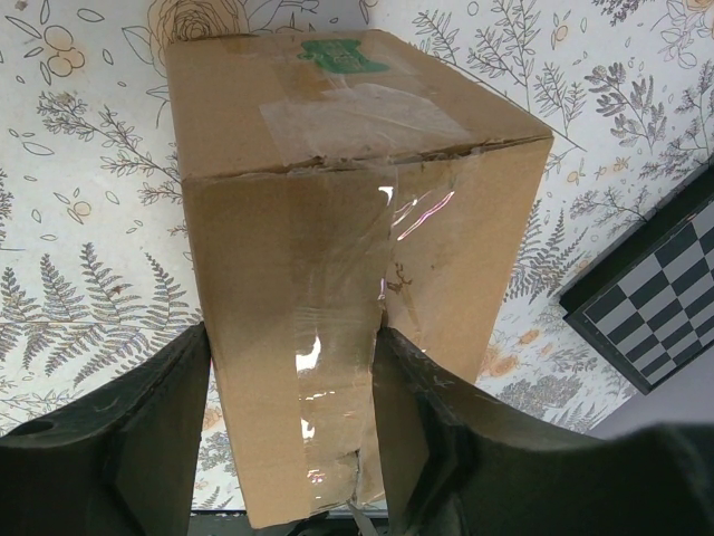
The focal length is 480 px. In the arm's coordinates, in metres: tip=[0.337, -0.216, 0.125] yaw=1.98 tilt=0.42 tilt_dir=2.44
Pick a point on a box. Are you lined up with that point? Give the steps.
Box: at (362, 164)
Where the gripper would land: (296, 333)
Offset right in the picture ≈ 0.012 m
Offset up in the picture ≈ 0.060 m
Picture right, in the arm's axes = (cos(yaw), sin(yaw)) = (cos(1.98), sin(1.98)) = (-0.398, 0.917)
Picture up, in the arm's axes = (-sin(yaw), cos(yaw)) = (-0.917, -0.398)
Move = offset right × picture right + offset up × picture up = 0.012 × (-0.398, 0.917) + 0.060 × (-0.917, -0.398) = (-0.060, -0.013) m
Goal = tip + move = (0.337, -0.216) + (-0.060, -0.013) = (0.277, -0.229) m
Distance to move = √((-0.060)² + (-0.013)²) = 0.061 m
Lined up (within 0.02 m)? 0.061 ≥ 0.02, so no
